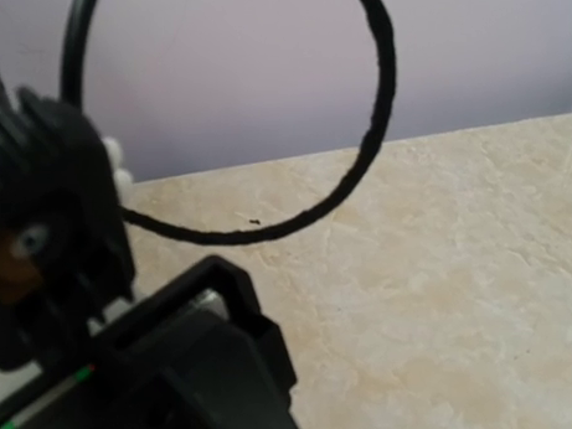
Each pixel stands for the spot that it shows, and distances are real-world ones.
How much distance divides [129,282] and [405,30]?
1.992 ft

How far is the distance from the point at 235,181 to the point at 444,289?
235 millimetres

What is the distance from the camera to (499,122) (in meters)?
0.800

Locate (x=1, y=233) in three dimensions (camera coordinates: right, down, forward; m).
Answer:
(-0.043, 0.003, 0.091)

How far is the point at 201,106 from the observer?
2.150 ft

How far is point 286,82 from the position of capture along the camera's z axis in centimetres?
66.6

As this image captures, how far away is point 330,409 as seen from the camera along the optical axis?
1.454 feet

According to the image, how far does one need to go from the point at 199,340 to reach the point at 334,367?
34.1 cm

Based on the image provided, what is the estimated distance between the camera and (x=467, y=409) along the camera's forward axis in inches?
17.43

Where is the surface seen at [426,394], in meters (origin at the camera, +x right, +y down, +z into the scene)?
(0.103, 0.133, 0.452)

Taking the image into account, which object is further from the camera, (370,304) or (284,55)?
(284,55)

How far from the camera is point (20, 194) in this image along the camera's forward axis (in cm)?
8.9

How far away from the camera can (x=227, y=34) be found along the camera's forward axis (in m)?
0.610

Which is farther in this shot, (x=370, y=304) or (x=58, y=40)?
(x=58, y=40)

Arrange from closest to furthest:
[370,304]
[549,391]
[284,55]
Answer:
[549,391] → [370,304] → [284,55]

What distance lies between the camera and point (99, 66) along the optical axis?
591 millimetres

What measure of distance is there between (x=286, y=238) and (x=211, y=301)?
1.324ft

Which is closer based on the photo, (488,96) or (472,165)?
(472,165)

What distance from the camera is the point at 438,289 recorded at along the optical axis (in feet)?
1.737

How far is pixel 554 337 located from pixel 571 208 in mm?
176

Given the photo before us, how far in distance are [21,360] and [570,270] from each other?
1.746 feet

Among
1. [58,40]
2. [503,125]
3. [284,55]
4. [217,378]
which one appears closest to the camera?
[217,378]

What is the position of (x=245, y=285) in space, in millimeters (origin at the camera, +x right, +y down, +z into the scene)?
(-11, 19, 172)
